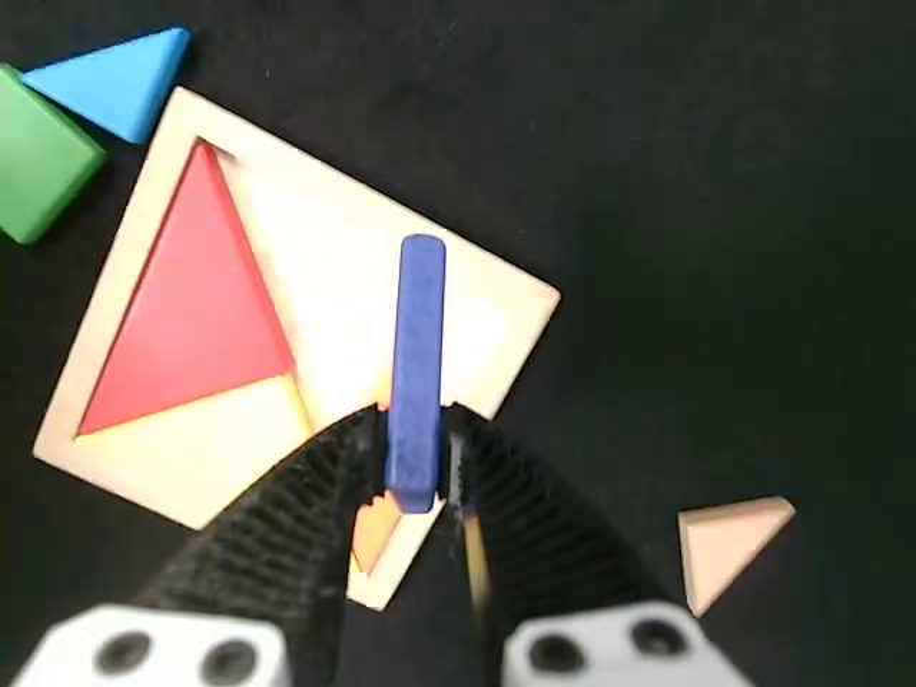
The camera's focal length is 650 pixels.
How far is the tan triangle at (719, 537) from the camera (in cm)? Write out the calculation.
Actual span ≈ 2.8 cm
Edge pixels: (690, 511), (748, 564)
Span in the image = √((748 − 690)² + (564 − 511)²) = 79 px
Distance from the camera = focal length × actual span / span in the image = 650 × 2.8 / 79 = 23.0 cm
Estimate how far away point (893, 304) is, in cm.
20.4
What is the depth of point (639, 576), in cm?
8.6
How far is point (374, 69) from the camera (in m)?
0.18
